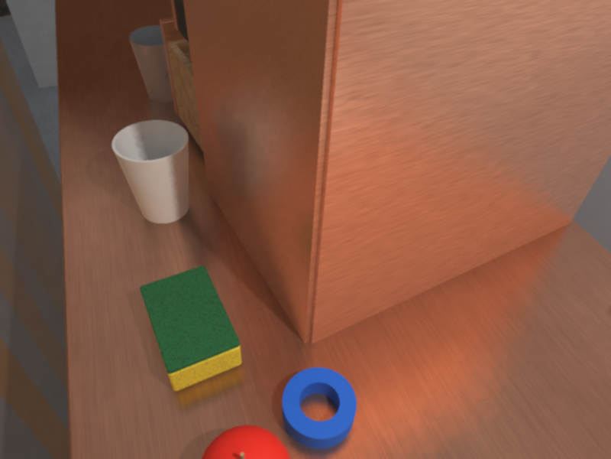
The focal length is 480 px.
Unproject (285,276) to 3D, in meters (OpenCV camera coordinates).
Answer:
(-0.018, 0.041, 0.422)

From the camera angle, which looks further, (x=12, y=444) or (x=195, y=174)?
(x=12, y=444)

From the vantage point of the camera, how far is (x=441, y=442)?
0.375 metres

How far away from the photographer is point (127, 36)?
0.881 meters

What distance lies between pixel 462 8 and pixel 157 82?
0.531m

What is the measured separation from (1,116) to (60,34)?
13.51 inches

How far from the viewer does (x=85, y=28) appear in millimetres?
898

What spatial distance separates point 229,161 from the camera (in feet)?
1.514

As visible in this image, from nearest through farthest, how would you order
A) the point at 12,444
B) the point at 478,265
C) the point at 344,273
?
1. the point at 344,273
2. the point at 478,265
3. the point at 12,444

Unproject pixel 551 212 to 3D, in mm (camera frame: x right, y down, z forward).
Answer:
(266, -19, 516)

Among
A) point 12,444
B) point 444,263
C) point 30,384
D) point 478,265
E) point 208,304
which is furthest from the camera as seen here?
point 30,384

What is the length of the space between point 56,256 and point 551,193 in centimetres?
124.1

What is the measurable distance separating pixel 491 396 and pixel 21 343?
82.3cm

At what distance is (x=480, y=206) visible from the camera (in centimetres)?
42.6

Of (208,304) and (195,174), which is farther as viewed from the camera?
(195,174)

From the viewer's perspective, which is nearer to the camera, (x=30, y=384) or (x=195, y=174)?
(x=195, y=174)

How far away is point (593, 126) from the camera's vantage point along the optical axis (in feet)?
1.428

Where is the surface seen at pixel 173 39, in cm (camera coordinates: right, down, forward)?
(-16.7, -24.0, 60.4)

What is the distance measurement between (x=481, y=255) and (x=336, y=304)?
7.18 inches

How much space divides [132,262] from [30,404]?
0.539m

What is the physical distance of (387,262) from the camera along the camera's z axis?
408mm

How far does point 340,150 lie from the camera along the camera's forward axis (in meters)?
0.290

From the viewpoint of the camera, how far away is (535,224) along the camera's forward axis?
515 mm
